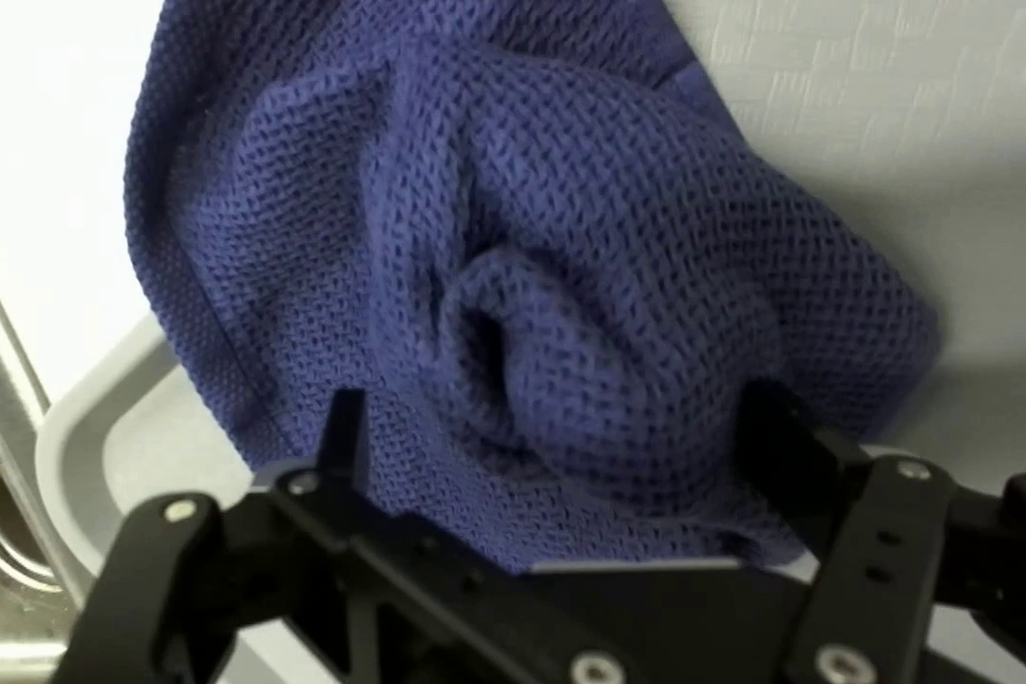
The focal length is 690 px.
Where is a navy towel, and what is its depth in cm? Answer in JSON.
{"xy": [466, 221], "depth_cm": 15.4}
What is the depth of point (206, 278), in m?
0.223
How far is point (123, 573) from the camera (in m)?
0.093
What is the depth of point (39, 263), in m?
0.264
